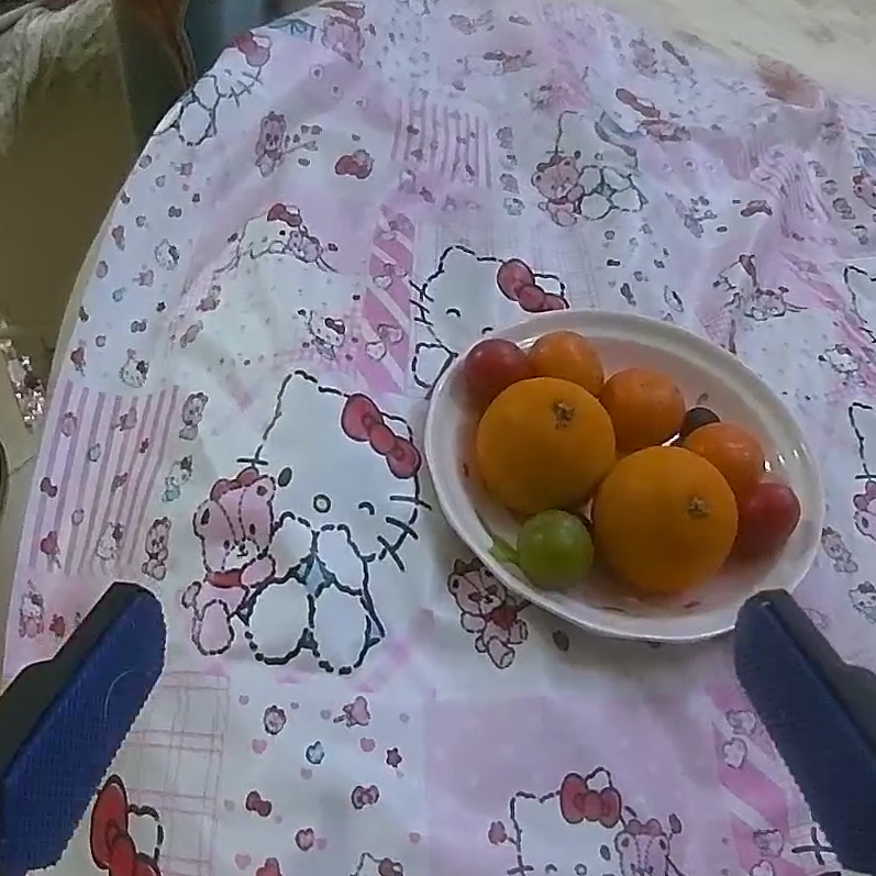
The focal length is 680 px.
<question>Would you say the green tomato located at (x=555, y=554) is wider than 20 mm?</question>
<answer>Yes</answer>
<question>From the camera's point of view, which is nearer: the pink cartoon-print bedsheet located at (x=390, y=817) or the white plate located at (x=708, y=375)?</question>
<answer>The pink cartoon-print bedsheet</answer>
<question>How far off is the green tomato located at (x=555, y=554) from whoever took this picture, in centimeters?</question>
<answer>25.6 cm</answer>
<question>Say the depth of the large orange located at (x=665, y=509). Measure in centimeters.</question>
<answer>25.7 cm</answer>
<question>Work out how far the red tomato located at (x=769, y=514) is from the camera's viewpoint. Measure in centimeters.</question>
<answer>27.7 cm</answer>
